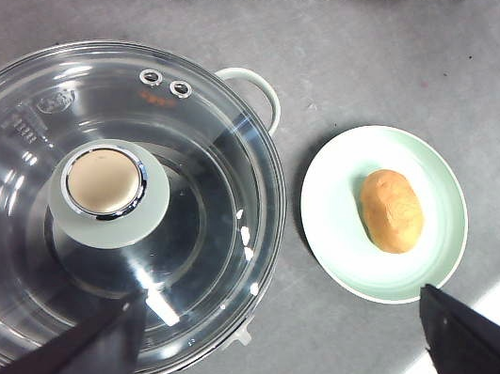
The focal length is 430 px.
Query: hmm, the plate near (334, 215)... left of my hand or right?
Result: right
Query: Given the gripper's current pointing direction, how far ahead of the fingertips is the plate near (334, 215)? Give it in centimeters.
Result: 35.0
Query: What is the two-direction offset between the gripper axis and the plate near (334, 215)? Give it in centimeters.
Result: right by 5.7 / down by 12.2
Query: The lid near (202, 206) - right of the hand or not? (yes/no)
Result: no
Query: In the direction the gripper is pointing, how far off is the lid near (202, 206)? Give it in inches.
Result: 11.2
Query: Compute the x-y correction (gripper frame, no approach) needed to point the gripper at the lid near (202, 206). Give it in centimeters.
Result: left by 8.1 / down by 8.4
